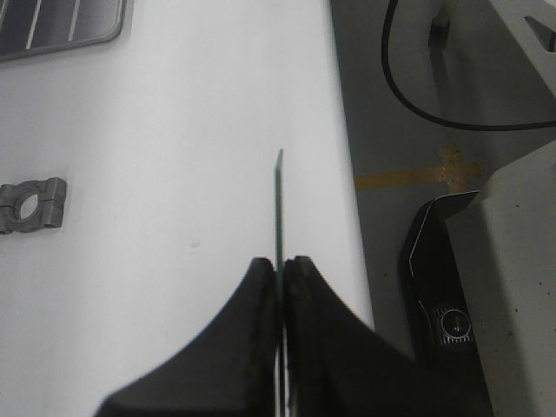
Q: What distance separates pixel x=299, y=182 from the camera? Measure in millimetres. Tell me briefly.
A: Pixel x=299, y=182 appears at a camera distance of 301 mm.
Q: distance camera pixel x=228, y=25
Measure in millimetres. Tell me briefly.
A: From the lens, pixel x=228, y=25 is about 367 mm away.
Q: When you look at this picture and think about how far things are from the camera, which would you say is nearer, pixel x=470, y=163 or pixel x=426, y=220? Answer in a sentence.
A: In this photo, of pixel x=470, y=163 and pixel x=426, y=220, the one closer to the camera is pixel x=426, y=220.
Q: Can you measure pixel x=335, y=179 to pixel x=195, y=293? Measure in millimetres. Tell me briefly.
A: The distance from pixel x=335, y=179 to pixel x=195, y=293 is 122 mm.
